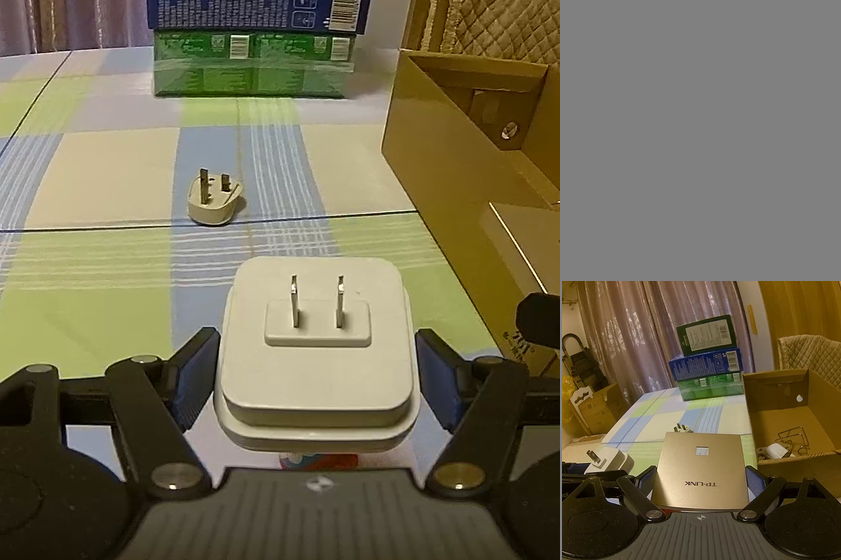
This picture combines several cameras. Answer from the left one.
Input: What's the grasp width for the white square power adapter at (316, 360)? (in centimeters)
Output: I'd put it at 5.5 cm.
Input: Now find how far the checked tablecloth at (72, 211) is from the small beige three-pin plug at (216, 200). (in centimeters)
Output: I'd say 14.3 cm.
Input: Tell me the width of the small beige three-pin plug at (216, 200) in the real world. (in centimeters)
Output: Something like 4.8 cm.
